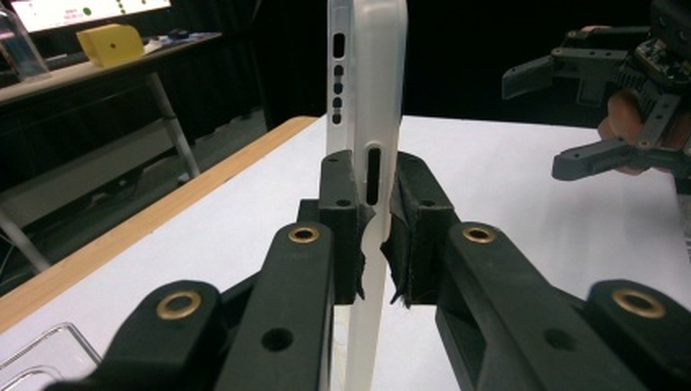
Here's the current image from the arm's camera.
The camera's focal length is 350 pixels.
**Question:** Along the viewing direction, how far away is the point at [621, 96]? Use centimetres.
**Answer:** The camera is separated from the point at [621, 96] by 25.5 cm.

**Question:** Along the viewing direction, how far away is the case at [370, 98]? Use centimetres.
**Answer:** The camera is separated from the case at [370, 98] by 8.4 cm.

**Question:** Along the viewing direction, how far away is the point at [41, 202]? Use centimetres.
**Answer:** The camera is separated from the point at [41, 202] by 138.7 cm.

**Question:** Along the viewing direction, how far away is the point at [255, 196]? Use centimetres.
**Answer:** The camera is separated from the point at [255, 196] by 45.9 cm.

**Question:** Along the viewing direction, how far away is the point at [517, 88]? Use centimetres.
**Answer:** The camera is separated from the point at [517, 88] by 29.4 cm.

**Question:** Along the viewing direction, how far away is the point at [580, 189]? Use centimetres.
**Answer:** The camera is separated from the point at [580, 189] by 37.6 cm.

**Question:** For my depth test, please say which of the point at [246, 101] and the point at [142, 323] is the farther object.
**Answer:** Of the point at [246, 101] and the point at [142, 323], the more remote from the camera is the point at [246, 101].

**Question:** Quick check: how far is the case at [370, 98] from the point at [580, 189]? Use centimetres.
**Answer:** The distance of the case at [370, 98] from the point at [580, 189] is about 38.3 cm.

